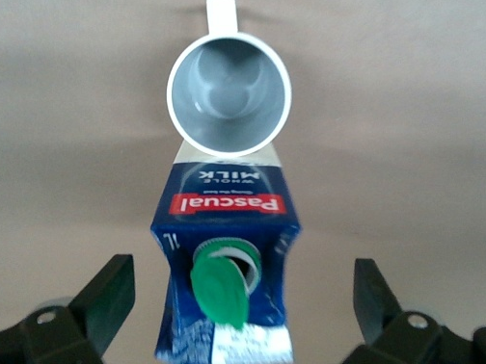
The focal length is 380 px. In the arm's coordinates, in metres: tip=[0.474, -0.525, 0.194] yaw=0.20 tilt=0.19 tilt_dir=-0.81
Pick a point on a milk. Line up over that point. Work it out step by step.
Milk: pixel (228, 272)
Where the gripper would land: (244, 278)
Offset right in the image ≈ -0.008 m
Offset up in the image ≈ 0.008 m
Image right, in the arm's axes = (cos(yaw), sin(yaw)) = (cos(0.20), sin(0.20)) = (0.980, 0.199)
Image up, in the arm's axes = (-sin(yaw), cos(yaw)) = (-0.199, 0.980)
Move = offset right × image right + offset up × image up = -0.008 × (0.980, 0.199) + 0.008 × (-0.199, 0.980) = (-0.009, 0.006) m
Target = tip + move = (0.474, -0.525) + (-0.009, 0.006) = (0.465, -0.519) m
Length of the move = √((-0.009)² + 0.006²) = 0.011 m
Lined up already (within 0.02 m)? 0.011 < 0.02, so yes
